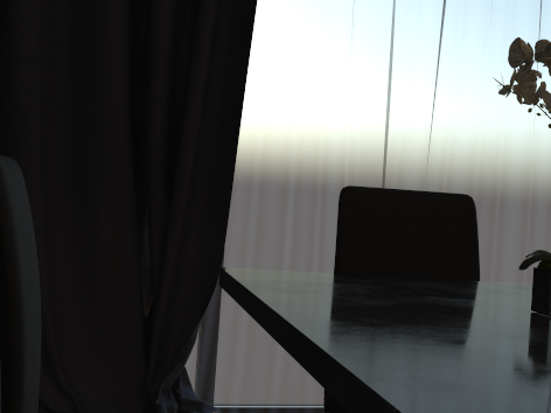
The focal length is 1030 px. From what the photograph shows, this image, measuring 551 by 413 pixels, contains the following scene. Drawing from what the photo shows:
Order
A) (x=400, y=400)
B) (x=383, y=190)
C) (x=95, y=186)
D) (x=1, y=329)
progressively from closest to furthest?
(x=400, y=400)
(x=1, y=329)
(x=383, y=190)
(x=95, y=186)

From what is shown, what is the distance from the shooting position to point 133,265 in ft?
13.0

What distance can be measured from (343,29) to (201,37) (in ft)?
2.17

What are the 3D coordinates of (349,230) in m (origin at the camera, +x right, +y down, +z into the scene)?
(0.19, 0.06, 2.62)

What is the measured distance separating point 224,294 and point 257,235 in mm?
277

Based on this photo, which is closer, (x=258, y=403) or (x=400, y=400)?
(x=400, y=400)

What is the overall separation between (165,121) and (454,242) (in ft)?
5.27

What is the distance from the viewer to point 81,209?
12.7 feet

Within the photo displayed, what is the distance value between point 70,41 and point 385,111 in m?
1.33

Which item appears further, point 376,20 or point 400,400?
point 376,20

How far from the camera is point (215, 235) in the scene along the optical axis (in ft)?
13.1

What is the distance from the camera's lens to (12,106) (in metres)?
3.74

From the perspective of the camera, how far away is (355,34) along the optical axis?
430 centimetres

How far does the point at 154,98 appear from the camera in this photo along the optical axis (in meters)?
3.90

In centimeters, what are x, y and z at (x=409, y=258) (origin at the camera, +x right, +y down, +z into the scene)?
(34, 13, 263)

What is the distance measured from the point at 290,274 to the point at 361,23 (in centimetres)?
229

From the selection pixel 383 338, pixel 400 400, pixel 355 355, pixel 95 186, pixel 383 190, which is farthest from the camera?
pixel 95 186

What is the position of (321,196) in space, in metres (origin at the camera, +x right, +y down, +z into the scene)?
(0.19, -0.04, 4.29)

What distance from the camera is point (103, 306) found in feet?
12.8

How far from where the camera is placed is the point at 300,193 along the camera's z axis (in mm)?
4271

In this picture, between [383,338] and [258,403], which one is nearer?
[383,338]

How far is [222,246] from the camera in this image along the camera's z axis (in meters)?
3.98

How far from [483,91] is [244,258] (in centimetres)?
127
